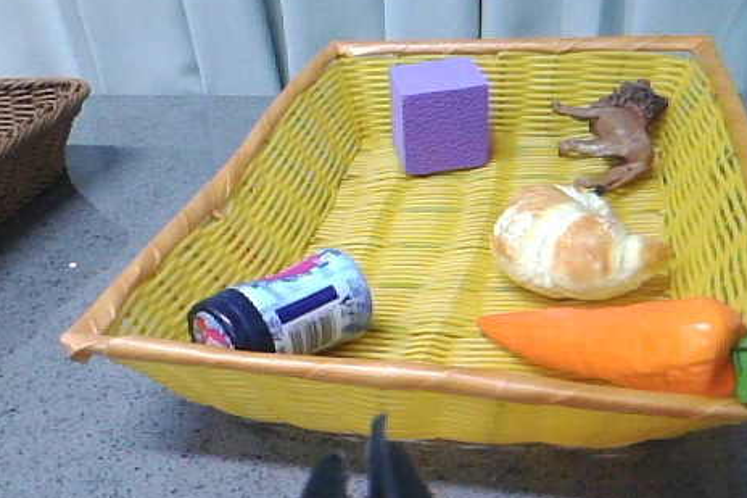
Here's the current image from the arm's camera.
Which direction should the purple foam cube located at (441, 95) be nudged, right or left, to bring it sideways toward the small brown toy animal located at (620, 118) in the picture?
right
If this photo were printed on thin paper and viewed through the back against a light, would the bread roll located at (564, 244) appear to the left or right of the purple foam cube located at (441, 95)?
left
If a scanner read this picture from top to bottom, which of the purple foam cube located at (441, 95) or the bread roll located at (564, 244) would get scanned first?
the purple foam cube
